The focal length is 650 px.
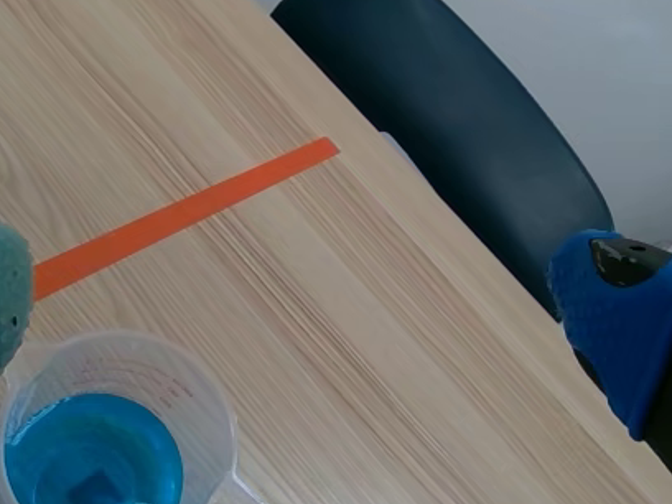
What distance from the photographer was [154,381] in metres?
0.300

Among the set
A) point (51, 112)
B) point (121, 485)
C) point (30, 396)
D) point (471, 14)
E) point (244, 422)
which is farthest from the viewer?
point (471, 14)

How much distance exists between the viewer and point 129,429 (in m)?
0.316

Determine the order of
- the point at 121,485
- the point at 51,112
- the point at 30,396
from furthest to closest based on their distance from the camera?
1. the point at 51,112
2. the point at 121,485
3. the point at 30,396

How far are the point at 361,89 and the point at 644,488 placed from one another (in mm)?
448

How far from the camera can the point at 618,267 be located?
0.096m

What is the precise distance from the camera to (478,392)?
1.585 feet

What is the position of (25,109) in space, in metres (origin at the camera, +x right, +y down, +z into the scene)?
(-0.204, -0.094, 0.424)

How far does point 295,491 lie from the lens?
37.1cm

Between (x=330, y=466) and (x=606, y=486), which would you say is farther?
(x=606, y=486)

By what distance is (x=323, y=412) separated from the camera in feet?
1.339

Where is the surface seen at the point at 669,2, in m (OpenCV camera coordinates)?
(0.645, -0.483, 1.206)

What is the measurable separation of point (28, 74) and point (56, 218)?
4.68 inches

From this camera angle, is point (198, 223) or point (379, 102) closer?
point (198, 223)

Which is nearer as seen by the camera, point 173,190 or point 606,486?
point 173,190

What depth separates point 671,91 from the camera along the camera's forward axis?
136.9cm

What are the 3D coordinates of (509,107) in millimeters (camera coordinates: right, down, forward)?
(175, -145, 639)

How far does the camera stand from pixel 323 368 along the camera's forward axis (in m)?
0.427

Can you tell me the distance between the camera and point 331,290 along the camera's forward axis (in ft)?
1.534

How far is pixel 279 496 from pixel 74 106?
11.47 inches

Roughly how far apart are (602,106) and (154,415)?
134.6 centimetres

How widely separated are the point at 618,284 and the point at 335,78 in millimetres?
604

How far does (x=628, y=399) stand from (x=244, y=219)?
0.386 meters
